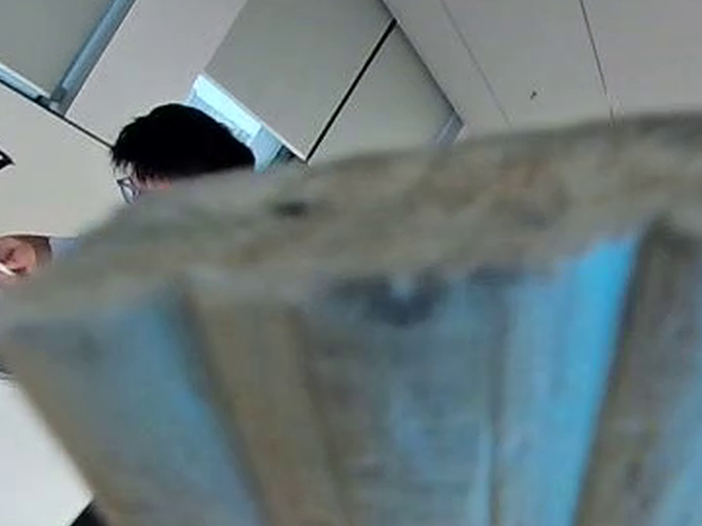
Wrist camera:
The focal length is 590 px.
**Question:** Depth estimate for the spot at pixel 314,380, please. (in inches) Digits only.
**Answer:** 1.7

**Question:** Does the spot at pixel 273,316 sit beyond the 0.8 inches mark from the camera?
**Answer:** Yes

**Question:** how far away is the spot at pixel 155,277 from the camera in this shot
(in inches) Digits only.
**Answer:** 1.7

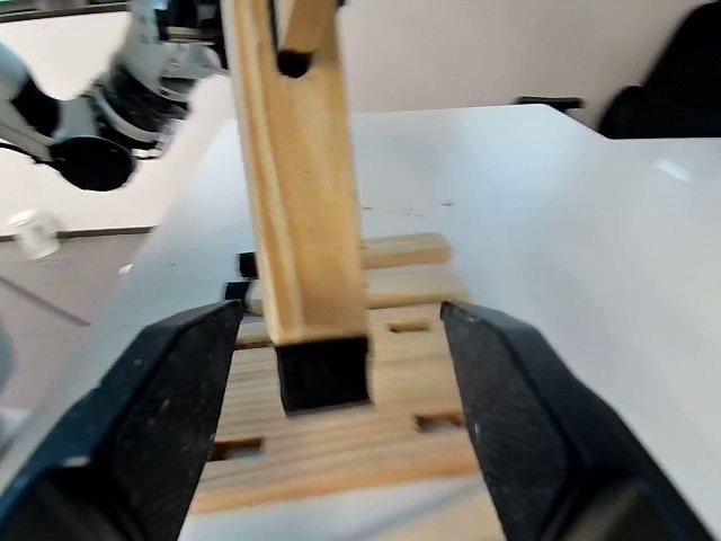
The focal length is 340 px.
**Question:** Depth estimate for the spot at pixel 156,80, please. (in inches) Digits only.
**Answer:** 11.8

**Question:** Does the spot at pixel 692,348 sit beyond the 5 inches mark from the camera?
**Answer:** Yes

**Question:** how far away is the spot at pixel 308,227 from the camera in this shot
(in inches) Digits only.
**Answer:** 4.3

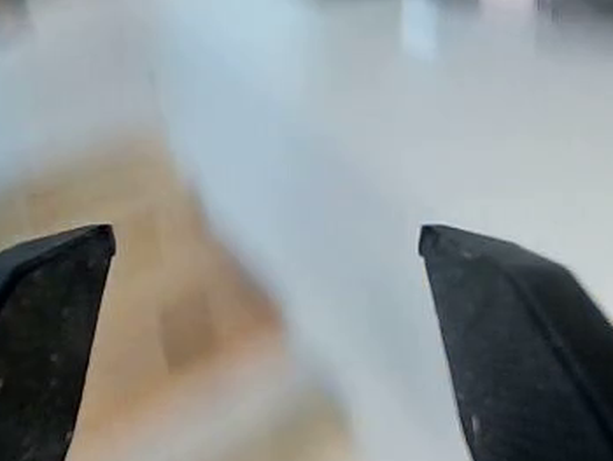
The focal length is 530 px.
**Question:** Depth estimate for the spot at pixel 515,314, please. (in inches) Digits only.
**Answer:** 2.8

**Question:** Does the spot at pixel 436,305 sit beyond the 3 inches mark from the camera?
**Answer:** Yes

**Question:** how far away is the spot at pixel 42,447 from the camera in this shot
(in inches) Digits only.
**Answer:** 2.9

